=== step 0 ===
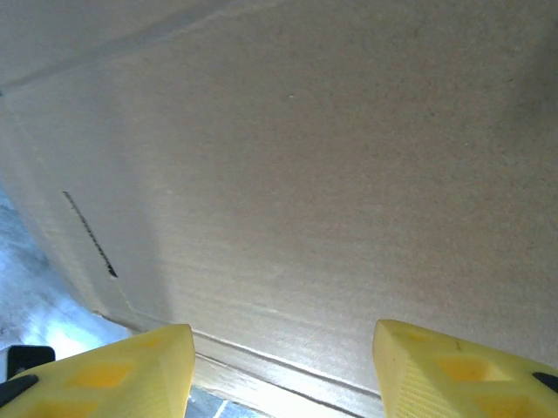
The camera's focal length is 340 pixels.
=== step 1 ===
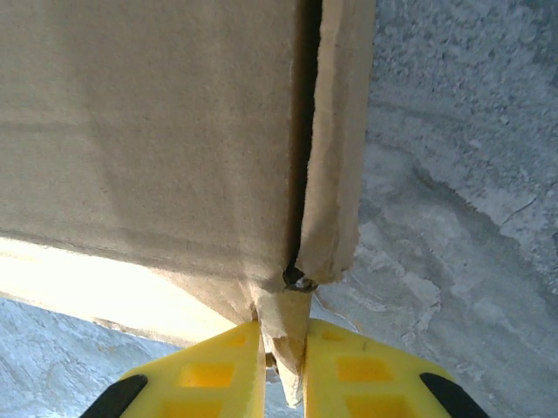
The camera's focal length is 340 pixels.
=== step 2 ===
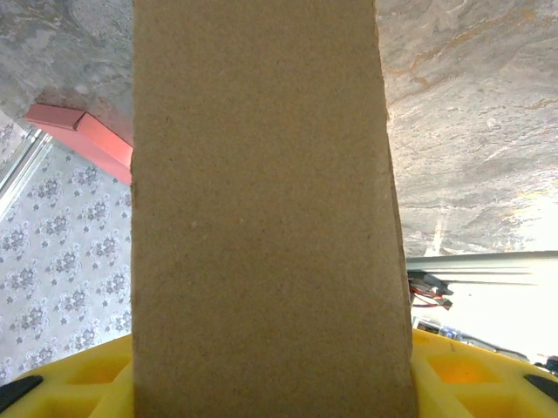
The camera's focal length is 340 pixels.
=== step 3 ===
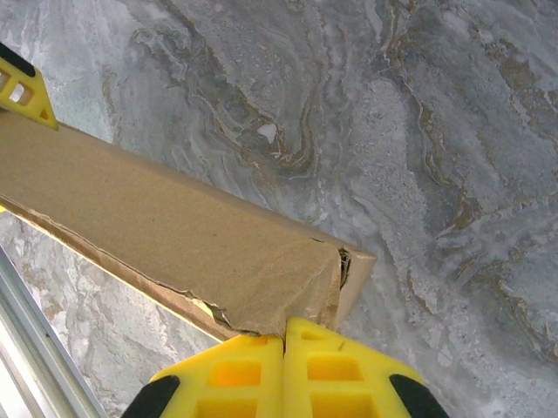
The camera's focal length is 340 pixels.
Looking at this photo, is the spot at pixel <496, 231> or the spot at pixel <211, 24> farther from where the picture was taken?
spot at pixel <211, 24>
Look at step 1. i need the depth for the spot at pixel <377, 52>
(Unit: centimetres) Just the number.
10.3
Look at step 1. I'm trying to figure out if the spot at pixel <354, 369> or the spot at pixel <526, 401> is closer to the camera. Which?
spot at pixel <354, 369>
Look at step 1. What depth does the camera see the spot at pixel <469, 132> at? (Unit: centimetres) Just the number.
9.7
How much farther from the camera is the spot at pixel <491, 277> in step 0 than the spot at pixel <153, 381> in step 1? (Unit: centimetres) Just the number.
2.7
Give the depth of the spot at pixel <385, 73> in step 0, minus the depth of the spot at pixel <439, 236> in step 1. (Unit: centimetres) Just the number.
-2.8
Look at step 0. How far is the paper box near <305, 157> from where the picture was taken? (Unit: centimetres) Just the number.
9.9
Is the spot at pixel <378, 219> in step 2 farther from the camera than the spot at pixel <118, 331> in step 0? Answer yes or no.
No.
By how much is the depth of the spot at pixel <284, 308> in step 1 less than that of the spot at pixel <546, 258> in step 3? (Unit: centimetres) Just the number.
19.4
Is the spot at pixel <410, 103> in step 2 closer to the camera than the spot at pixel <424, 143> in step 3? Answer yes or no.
Yes.
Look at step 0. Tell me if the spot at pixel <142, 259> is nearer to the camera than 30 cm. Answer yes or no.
Yes.
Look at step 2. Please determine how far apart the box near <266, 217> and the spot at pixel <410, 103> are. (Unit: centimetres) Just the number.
15.7
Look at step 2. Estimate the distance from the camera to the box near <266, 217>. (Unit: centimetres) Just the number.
6.4
